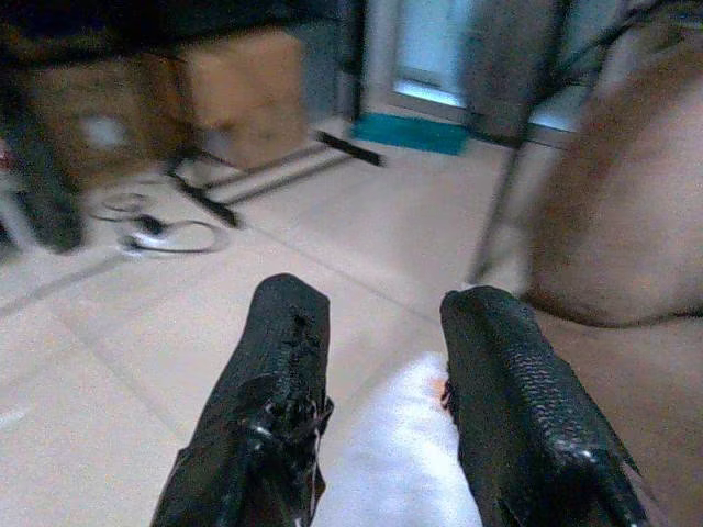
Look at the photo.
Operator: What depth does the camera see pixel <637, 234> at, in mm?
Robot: Somewhere near 481 millimetres.
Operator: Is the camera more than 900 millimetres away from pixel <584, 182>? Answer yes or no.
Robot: no
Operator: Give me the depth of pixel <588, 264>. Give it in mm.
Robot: Around 495 millimetres.
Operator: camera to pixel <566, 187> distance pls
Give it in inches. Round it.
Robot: It's about 19 inches away.
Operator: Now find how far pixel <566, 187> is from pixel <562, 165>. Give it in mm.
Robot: My estimate is 27 millimetres.
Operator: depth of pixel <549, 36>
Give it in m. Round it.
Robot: Pixel <549, 36> sits about 0.82 metres away.
